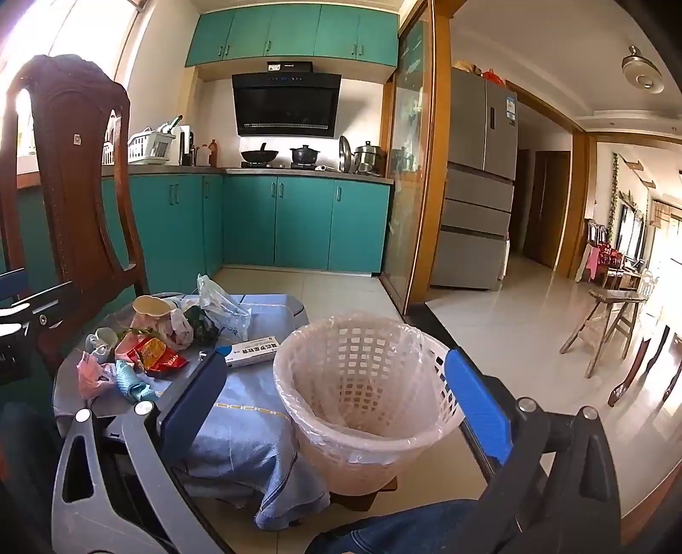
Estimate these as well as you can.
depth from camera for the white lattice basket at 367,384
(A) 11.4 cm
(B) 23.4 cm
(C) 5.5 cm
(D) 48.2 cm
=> D
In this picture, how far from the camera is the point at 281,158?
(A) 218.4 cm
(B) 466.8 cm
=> A
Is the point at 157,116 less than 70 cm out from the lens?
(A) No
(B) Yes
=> A
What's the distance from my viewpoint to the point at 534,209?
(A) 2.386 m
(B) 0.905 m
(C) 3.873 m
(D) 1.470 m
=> C
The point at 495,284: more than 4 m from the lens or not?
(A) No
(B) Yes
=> A
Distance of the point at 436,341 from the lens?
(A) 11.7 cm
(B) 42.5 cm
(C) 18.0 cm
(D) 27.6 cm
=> B
